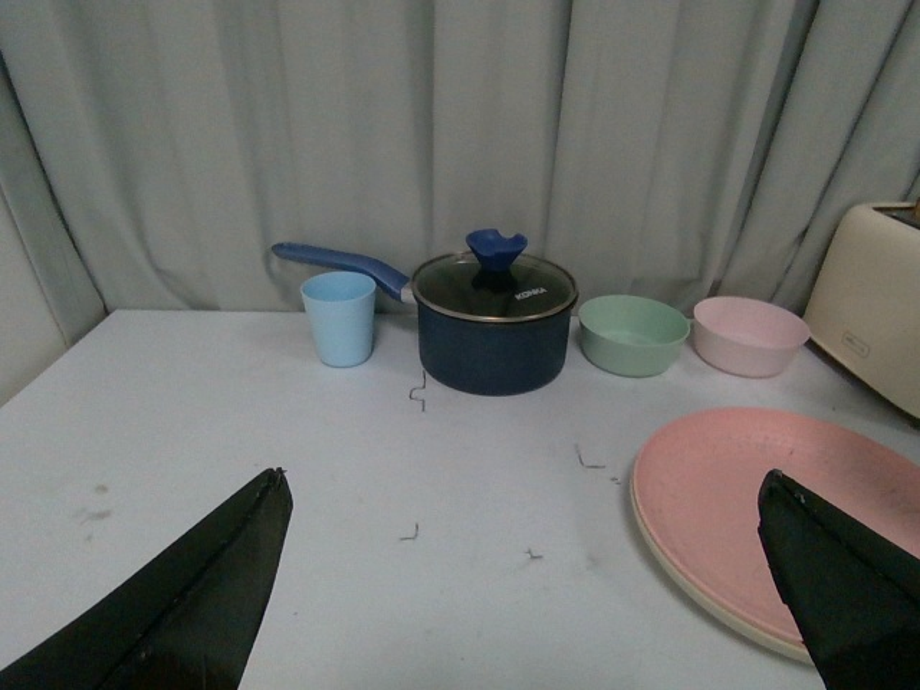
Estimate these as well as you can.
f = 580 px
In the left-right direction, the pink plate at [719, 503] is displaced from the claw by 19 centimeters to the right.
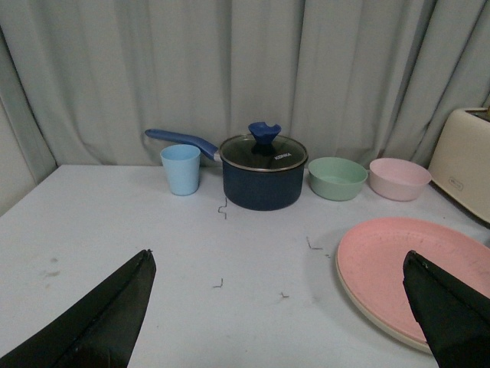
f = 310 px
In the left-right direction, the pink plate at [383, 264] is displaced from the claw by 19 centimeters to the right.
